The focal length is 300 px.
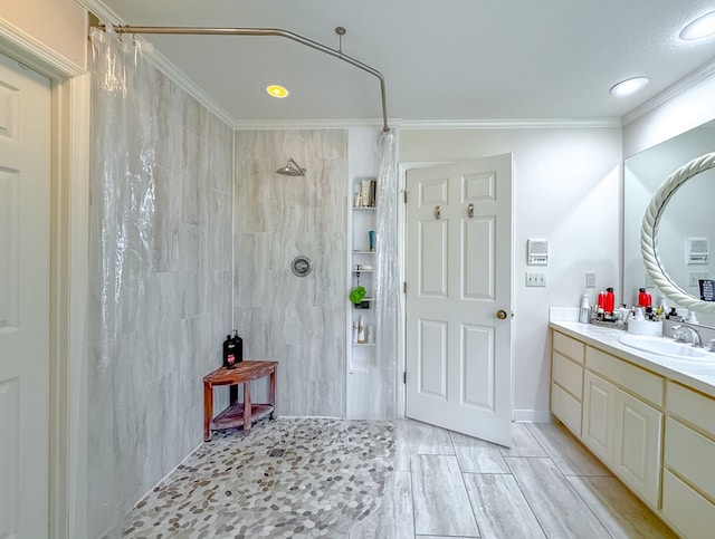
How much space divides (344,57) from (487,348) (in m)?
1.98

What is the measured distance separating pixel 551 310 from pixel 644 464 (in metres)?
1.11

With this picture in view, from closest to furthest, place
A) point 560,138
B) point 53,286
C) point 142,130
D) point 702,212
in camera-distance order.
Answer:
point 53,286 → point 142,130 → point 702,212 → point 560,138

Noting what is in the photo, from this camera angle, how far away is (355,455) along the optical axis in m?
1.96

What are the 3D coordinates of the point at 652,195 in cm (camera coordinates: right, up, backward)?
(202, 50, -206)

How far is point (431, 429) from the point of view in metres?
2.30

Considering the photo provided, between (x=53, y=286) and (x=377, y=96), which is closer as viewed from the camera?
(x=53, y=286)

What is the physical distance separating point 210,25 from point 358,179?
4.31 feet

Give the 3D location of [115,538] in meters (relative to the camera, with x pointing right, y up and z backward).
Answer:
(-1.09, -1.21, -1.36)

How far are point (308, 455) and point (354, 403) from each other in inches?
22.3

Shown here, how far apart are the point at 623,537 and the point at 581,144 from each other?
2.49 meters

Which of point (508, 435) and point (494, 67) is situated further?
point (508, 435)

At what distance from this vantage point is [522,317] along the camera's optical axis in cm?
240

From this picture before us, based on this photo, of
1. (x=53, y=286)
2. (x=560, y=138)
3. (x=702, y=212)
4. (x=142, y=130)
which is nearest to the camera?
(x=53, y=286)

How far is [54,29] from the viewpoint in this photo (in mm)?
1163

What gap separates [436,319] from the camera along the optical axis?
233 centimetres

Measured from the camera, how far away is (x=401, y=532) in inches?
55.5

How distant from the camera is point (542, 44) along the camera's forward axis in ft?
5.04

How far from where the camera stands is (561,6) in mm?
1314

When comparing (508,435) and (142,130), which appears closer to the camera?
(142,130)

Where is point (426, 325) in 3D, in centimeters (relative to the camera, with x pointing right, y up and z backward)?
(54, -44, -237)

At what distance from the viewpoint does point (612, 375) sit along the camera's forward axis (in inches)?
67.8

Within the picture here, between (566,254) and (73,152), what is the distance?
10.0 ft
